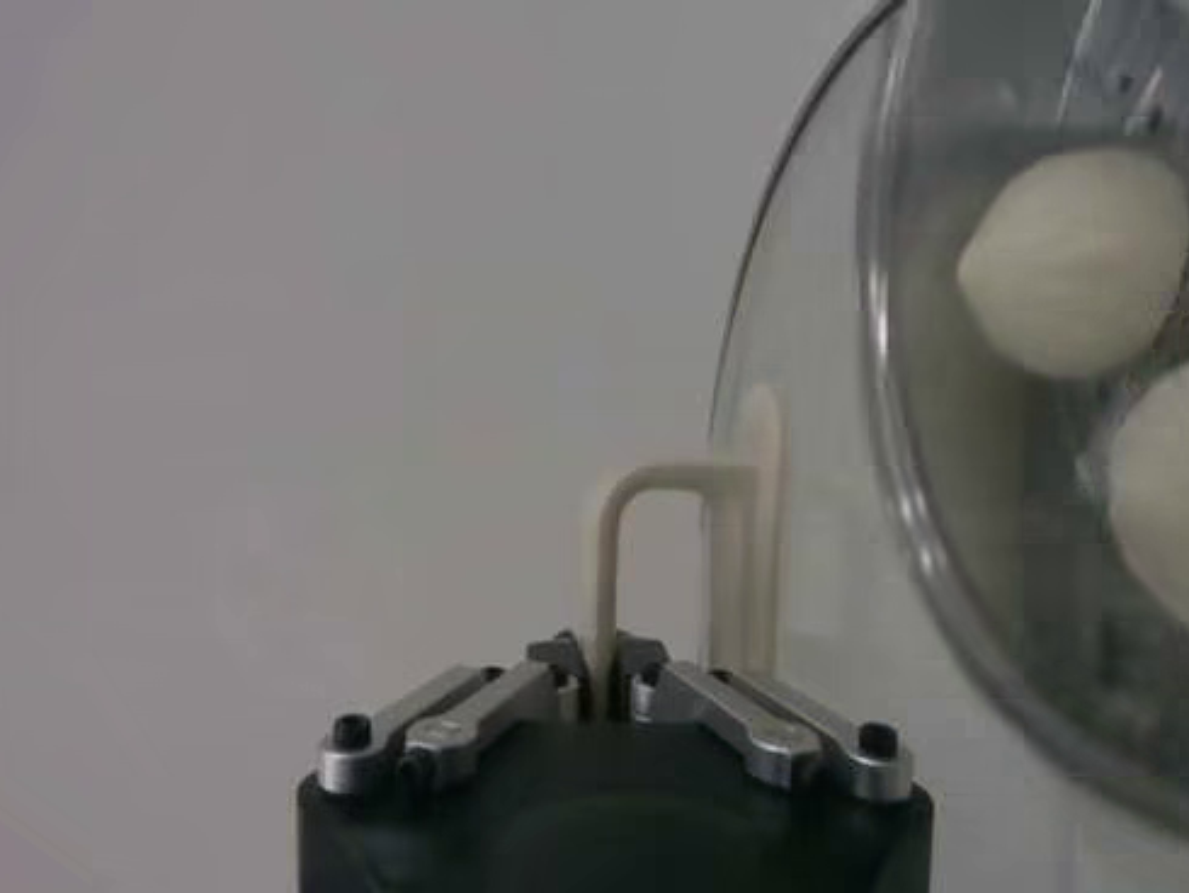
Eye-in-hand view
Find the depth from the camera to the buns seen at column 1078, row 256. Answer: 24.5 cm, roughly.
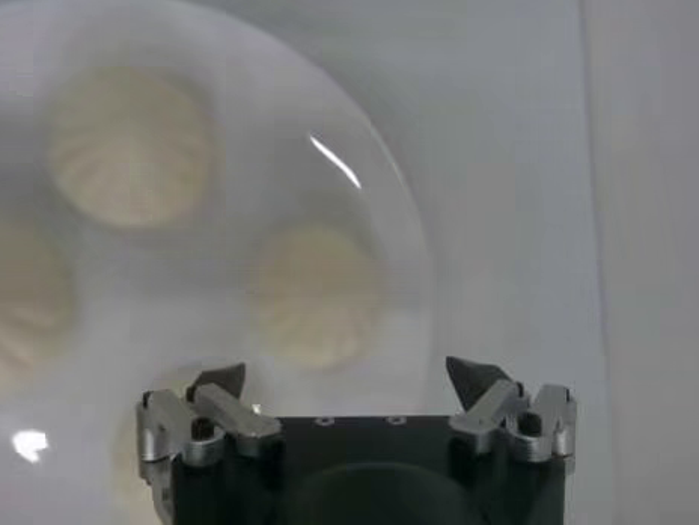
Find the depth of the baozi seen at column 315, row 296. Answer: 30.1 cm, roughly.
